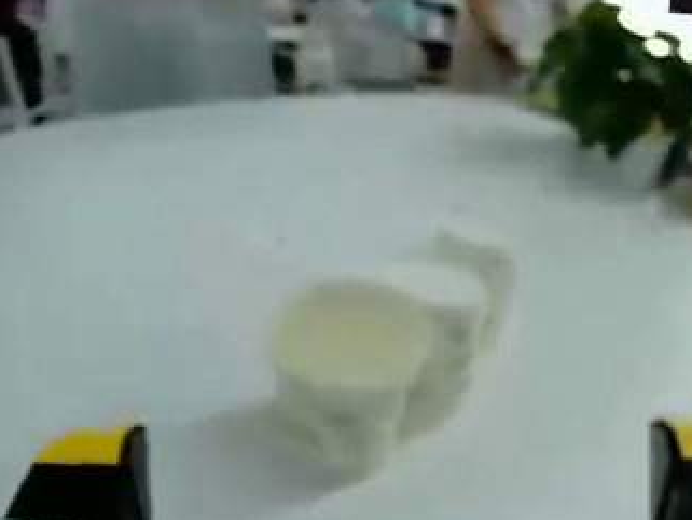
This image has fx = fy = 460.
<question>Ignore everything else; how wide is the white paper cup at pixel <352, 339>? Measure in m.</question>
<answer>About 0.062m.</answer>
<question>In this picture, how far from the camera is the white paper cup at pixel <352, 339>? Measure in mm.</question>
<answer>About 199mm.</answer>
